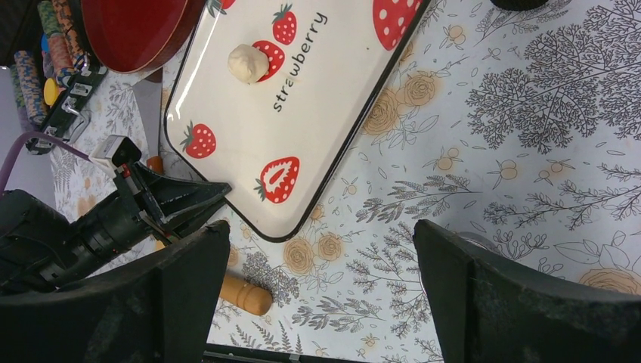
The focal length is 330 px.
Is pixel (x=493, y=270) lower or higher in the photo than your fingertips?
Pixel (x=493, y=270) is lower in the photo.
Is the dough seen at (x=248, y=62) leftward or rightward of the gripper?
Left!
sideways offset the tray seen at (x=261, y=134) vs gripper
My estimate is 7.0 cm to the left.
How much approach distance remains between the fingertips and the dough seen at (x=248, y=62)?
24.0 cm in the pointing direction.
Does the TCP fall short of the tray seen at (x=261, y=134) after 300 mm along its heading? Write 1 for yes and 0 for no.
0
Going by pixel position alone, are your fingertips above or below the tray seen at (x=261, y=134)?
In the picture, the fingertips are below the tray seen at (x=261, y=134).
